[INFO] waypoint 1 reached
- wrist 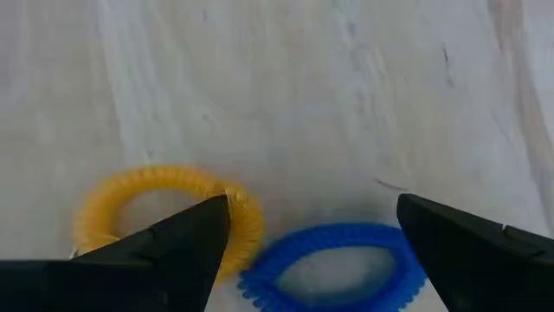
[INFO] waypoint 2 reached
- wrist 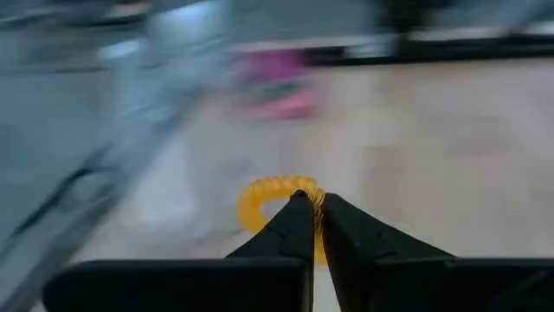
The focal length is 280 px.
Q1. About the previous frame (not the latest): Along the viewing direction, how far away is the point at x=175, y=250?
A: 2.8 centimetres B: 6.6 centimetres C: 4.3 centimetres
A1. B

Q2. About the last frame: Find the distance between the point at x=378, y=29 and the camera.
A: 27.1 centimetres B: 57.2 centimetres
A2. B

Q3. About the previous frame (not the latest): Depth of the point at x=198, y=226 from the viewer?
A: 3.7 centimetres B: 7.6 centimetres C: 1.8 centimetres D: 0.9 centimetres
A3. B

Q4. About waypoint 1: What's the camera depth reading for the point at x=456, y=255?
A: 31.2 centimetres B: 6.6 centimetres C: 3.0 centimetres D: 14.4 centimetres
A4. B

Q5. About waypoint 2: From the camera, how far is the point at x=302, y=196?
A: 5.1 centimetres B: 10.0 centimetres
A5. B

